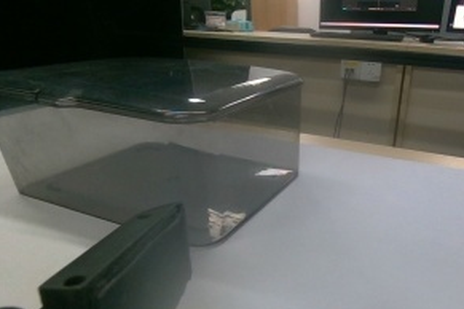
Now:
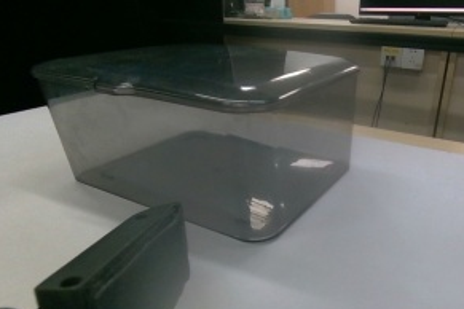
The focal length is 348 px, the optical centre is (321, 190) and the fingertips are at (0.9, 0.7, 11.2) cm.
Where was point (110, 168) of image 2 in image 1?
[56, 180]
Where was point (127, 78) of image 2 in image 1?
[70, 90]
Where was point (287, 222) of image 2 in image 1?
[234, 226]
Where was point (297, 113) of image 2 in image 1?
[240, 123]
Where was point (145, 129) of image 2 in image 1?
[90, 140]
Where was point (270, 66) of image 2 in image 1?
[214, 78]
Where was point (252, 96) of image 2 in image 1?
[194, 107]
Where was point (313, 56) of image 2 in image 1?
[259, 69]
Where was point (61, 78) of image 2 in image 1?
[2, 91]
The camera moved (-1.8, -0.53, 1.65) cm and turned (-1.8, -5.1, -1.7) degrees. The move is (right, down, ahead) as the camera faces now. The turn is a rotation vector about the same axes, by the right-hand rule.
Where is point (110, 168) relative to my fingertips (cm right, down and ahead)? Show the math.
Match in image 1: (56, 180)
Lens distortion: small
Corrected for the turn = (56, 180) rotated by (1.8, 5.1, 1.7) degrees = (102, 163)
Shift in x = 102 − 110 = -8 px, too small to triangulate
Depth by eye ≈ 28.0 cm
Right of the camera = (x − centre x) × depth ÷ focal length = (110 − 321) × 28.0 ÷ 348 = -17.0 cm
Down from the camera = (y − centre y) × depth ÷ focal length = (168 − 190) × 28.0 ÷ 348 = -1.8 cm
From the fingertips = (right, down, depth) − fingertips = (-17.0, -1.8, 28.0) − (0.9, 0.7, 11.2) = (-17.9, -2.5, 16.8) cm
Would closing now pinch that exact spot? no
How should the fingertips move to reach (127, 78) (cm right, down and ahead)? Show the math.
Match in image 1: (70, 90)
Lens distortion: small, but there's too little parallax to triangulate reliably
Depth by eye ≈ 23.1 cm
Right of the camera = (x − centre x) × depth ÷ focal length = (127 − 321) × 23.1 ÷ 348 = -12.9 cm
Down from the camera = (y − centre y) × depth ÷ focal length = (78 − 190) × 23.1 ÷ 348 = -7.4 cm
From the fingertips = (right, down, depth) − fingertips = (-12.9, -7.4, 23.1) − (0.9, 0.7, 11.2) = (-13.8, -8.1, 11.9) cm
Would closing now pinch that exact spot? no
